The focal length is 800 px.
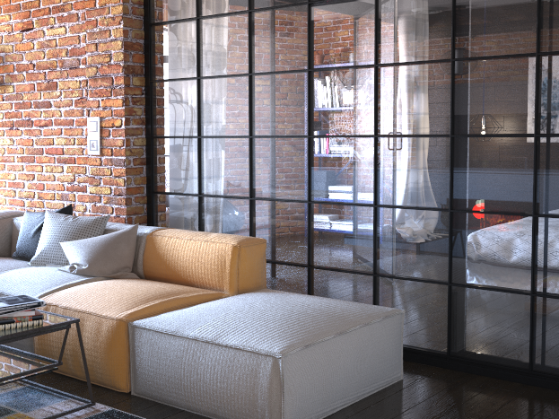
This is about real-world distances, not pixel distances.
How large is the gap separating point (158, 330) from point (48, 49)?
290cm

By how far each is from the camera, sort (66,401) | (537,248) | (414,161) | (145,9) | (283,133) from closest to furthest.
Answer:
(66,401), (537,248), (414,161), (283,133), (145,9)

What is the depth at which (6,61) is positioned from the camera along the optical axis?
5905 mm

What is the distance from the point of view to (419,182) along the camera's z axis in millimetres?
4182

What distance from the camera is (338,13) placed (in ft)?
14.4

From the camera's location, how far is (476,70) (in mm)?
3954

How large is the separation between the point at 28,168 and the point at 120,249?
66.7 inches

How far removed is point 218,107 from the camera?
4952 mm

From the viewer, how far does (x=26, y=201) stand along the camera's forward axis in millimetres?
5893

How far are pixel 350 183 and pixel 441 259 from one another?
0.66 meters

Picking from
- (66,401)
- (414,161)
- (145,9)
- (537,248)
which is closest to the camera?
(66,401)

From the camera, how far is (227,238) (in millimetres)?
4379

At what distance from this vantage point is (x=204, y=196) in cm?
506

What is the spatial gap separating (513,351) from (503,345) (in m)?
0.05

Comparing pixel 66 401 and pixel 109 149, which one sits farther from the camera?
pixel 109 149

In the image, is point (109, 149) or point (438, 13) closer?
point (438, 13)

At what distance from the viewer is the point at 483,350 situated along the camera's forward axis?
4.05 meters

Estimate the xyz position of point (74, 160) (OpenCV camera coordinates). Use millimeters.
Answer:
(-1448, -348, 5518)

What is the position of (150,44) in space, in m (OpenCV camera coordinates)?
(-0.86, -1.10, 5.25)

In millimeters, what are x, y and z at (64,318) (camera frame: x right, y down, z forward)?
(-942, 480, 3433)

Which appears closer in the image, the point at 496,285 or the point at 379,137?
the point at 496,285

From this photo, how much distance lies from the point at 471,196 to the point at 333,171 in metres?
0.81

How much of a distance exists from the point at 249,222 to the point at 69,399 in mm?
1688
